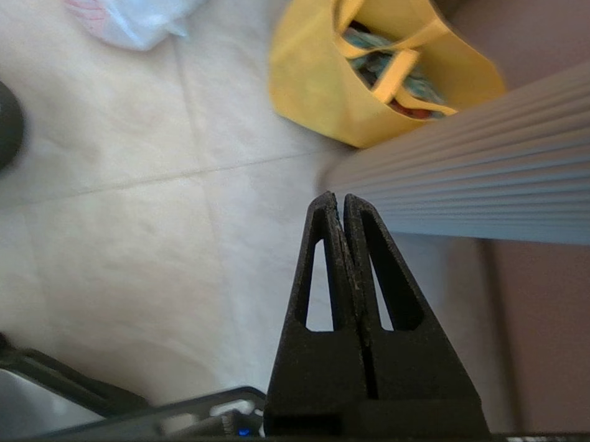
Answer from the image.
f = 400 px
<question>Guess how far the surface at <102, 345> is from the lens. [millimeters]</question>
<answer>724 mm.</answer>
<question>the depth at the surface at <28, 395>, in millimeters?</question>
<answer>523 mm.</answer>
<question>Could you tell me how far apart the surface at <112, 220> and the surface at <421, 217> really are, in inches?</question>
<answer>21.0 in.</answer>
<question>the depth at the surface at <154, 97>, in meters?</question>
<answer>0.736 m.</answer>
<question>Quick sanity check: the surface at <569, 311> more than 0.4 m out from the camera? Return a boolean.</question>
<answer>True</answer>
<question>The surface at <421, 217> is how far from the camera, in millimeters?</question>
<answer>516 mm.</answer>
